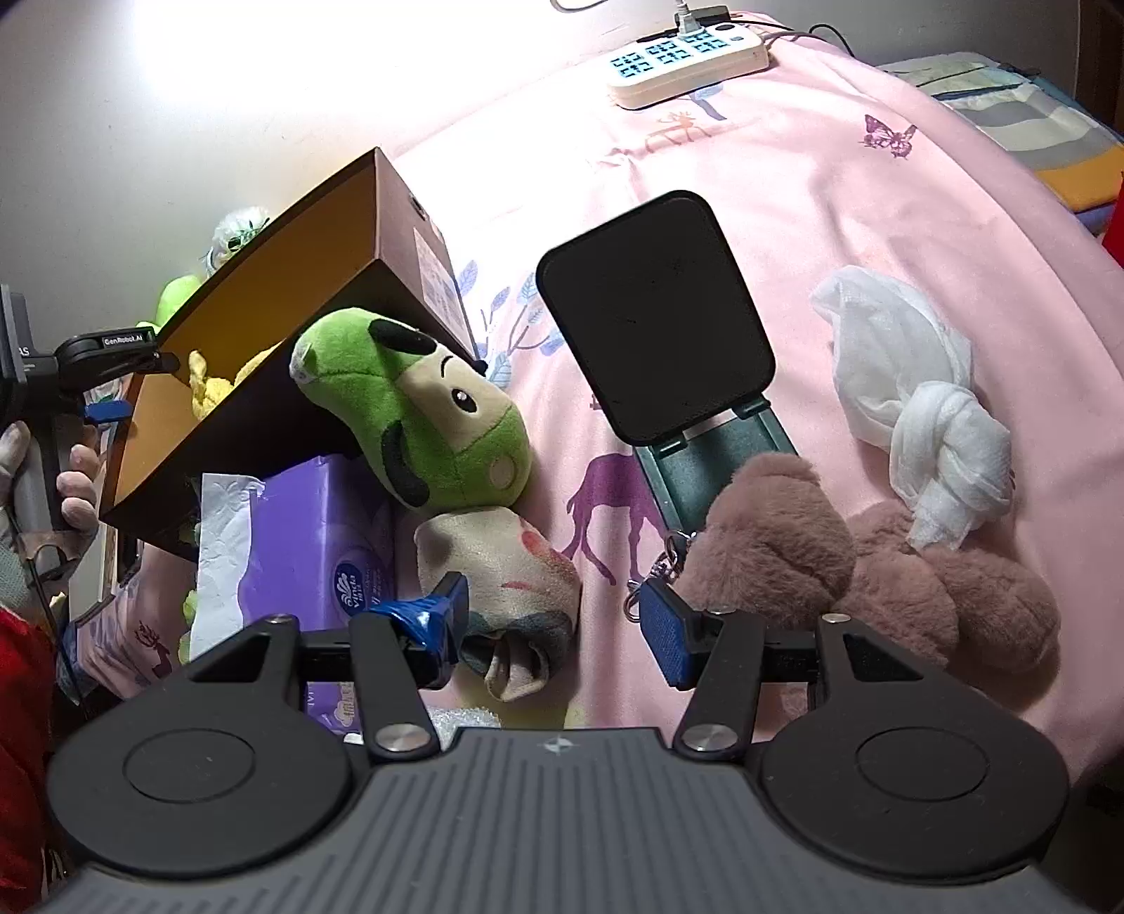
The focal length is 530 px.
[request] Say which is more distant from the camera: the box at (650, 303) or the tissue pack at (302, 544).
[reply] the tissue pack
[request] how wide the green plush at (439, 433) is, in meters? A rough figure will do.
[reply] around 0.07 m
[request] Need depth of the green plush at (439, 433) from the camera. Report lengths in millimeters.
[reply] around 229 mm
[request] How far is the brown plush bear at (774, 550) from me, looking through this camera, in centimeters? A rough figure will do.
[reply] around 16 cm
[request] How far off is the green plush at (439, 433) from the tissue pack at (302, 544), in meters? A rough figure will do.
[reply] around 0.10 m
